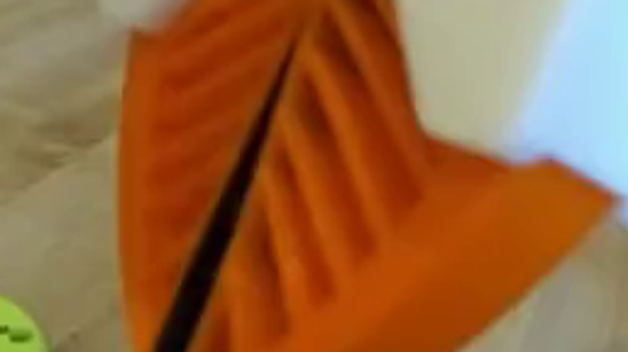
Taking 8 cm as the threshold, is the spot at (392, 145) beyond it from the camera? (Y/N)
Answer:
Y
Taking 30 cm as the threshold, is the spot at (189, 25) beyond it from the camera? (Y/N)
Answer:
N
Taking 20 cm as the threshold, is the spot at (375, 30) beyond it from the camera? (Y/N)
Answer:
N
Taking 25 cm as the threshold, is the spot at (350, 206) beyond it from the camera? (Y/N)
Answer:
N
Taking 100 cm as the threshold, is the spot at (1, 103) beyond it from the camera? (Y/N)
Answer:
N
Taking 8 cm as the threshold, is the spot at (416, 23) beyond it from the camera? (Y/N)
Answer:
Y
